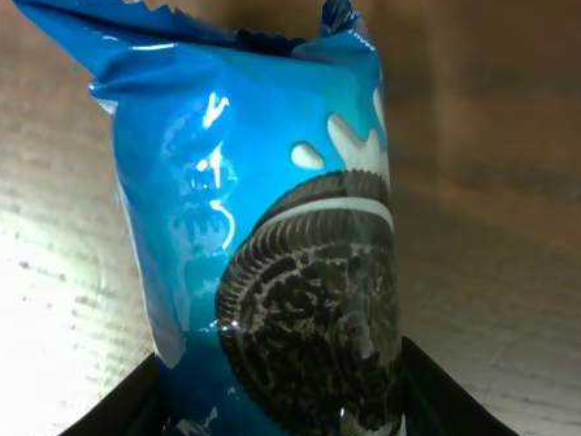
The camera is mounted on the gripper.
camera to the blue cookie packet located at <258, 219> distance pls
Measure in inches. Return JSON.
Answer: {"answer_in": 2.4}
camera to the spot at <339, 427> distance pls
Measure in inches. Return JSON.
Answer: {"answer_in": 2.5}
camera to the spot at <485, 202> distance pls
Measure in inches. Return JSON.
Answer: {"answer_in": 4.2}
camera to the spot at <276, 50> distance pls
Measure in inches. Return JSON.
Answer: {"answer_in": 2.5}
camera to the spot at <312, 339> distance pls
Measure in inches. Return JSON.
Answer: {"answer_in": 2.5}
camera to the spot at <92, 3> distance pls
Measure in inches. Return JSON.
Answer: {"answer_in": 2.4}
